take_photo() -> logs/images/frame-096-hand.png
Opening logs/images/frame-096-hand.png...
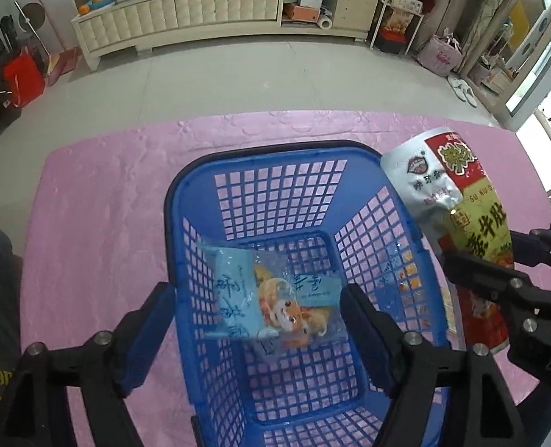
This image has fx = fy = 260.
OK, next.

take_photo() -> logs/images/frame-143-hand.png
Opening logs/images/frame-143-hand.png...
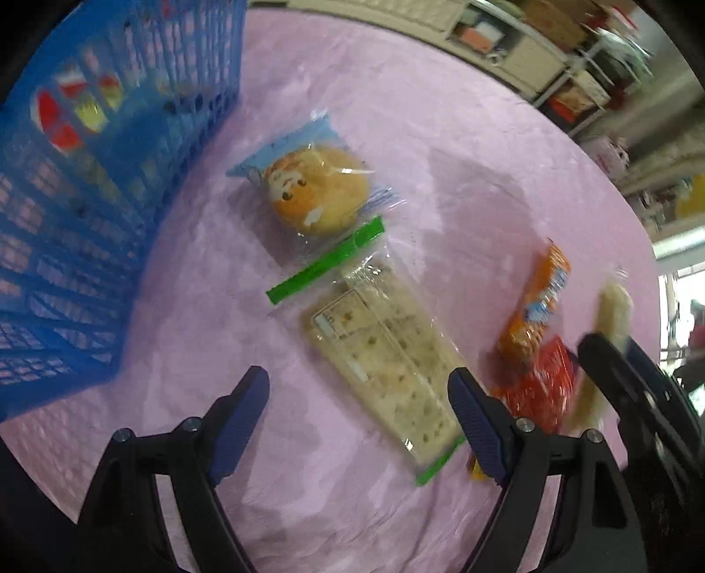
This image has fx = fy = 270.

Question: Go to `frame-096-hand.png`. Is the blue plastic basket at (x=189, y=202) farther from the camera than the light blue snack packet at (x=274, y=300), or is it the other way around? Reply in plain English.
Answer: The light blue snack packet is the farther one.

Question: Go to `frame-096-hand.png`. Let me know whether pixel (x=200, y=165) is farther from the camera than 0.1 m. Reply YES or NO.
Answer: YES.

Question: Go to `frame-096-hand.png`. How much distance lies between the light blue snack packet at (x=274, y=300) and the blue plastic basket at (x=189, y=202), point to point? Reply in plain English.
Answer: Close to 0.101 m.

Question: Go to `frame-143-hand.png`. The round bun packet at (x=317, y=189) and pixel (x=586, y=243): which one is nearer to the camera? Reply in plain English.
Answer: The round bun packet at (x=317, y=189) is the nearer one.

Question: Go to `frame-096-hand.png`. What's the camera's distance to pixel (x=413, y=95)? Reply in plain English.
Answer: Somewhere near 1.131 m.

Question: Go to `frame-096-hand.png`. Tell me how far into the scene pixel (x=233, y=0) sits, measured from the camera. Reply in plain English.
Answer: I'd say 0.917 m.

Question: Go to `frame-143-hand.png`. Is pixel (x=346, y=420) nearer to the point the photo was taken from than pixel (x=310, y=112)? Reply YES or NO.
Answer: YES.

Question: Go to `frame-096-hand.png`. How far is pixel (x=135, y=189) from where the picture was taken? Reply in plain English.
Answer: Its depth is about 0.294 m.

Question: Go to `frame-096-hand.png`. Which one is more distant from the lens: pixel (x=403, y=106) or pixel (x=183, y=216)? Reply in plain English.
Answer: Pixel (x=403, y=106) lies farther out.

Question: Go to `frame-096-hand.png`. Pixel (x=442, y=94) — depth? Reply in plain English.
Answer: Roughly 1.209 m.

